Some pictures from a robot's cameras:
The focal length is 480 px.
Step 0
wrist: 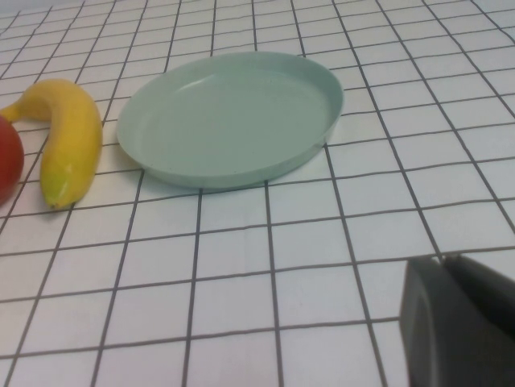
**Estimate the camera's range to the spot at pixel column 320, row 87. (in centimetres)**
around 40.0 centimetres

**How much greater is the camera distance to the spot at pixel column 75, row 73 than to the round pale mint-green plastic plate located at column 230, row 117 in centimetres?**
around 10.4 centimetres

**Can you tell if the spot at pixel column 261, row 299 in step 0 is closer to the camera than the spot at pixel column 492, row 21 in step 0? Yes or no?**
yes

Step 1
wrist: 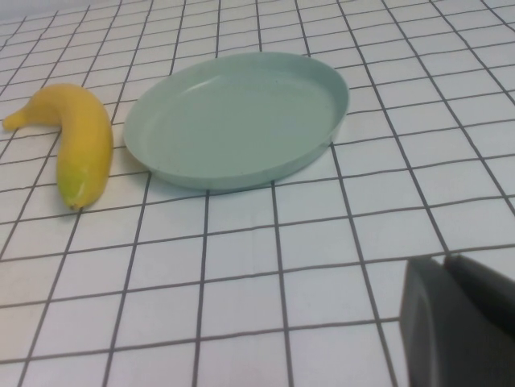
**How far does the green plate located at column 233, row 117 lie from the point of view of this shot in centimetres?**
around 39.7 centimetres

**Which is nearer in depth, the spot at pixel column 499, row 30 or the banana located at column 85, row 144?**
the banana located at column 85, row 144

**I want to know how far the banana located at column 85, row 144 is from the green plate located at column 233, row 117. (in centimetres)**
around 11.9 centimetres

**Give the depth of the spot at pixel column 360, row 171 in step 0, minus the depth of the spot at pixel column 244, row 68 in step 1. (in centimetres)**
-11.3 centimetres

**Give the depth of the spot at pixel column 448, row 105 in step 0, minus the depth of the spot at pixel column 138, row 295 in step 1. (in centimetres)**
9.0 centimetres

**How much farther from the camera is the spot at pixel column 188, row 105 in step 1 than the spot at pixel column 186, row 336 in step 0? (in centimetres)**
16.8 centimetres

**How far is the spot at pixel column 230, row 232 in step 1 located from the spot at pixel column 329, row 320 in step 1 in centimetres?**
around 8.8 centimetres

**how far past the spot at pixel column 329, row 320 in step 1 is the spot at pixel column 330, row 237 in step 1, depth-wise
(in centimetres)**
around 4.1 centimetres

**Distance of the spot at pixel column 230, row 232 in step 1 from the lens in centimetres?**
around 30.7 centimetres

